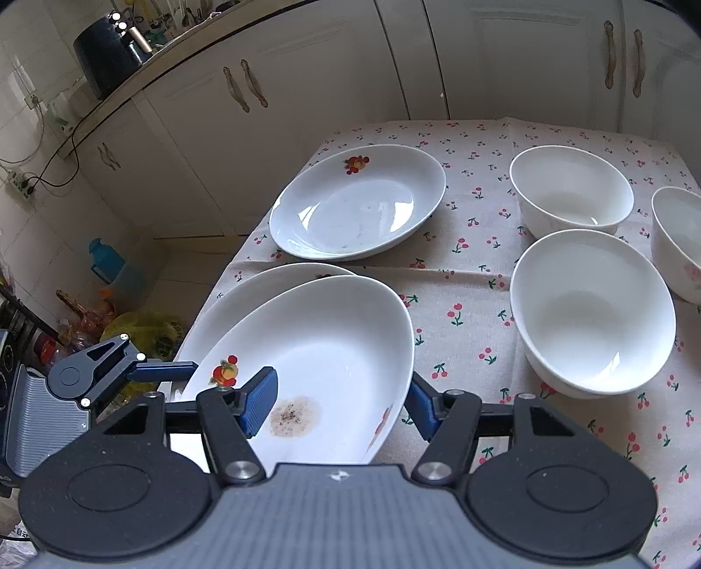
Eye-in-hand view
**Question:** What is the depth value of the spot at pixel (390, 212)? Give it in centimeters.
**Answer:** Looks like 32.2 cm.

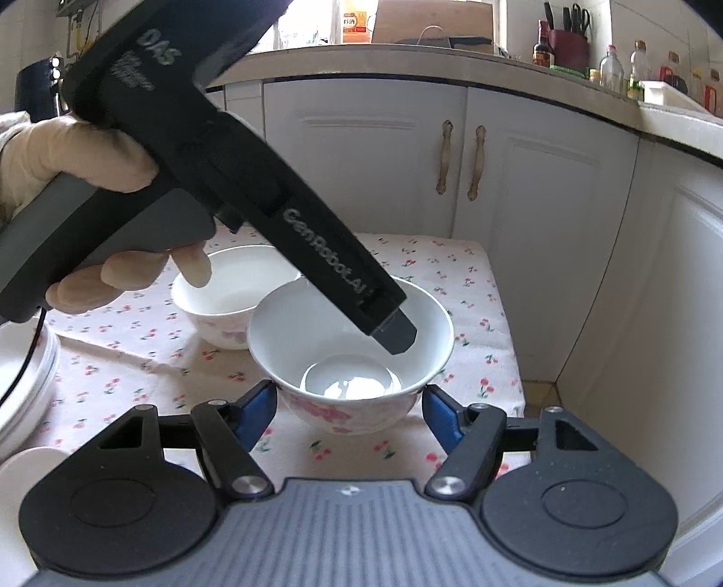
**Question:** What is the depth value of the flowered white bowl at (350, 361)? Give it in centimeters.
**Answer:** Looks like 18.3 cm.

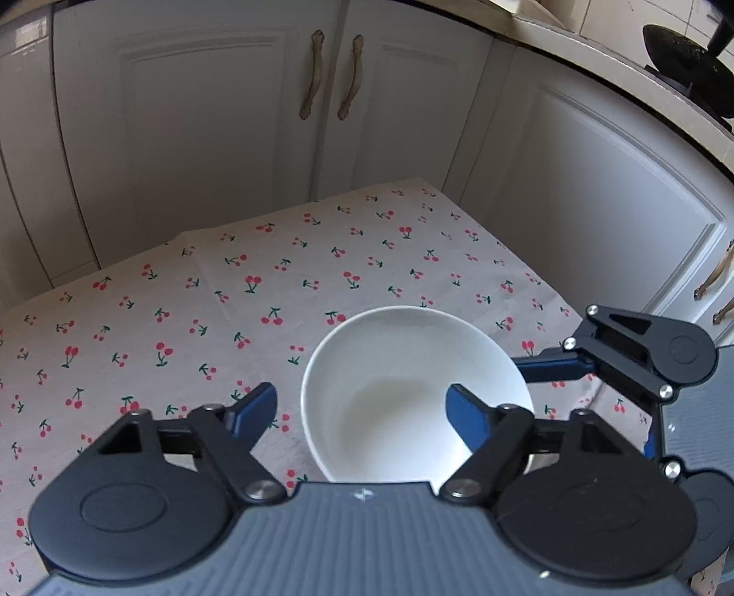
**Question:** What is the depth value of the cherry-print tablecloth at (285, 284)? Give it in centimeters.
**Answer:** Looks like 24.7 cm.

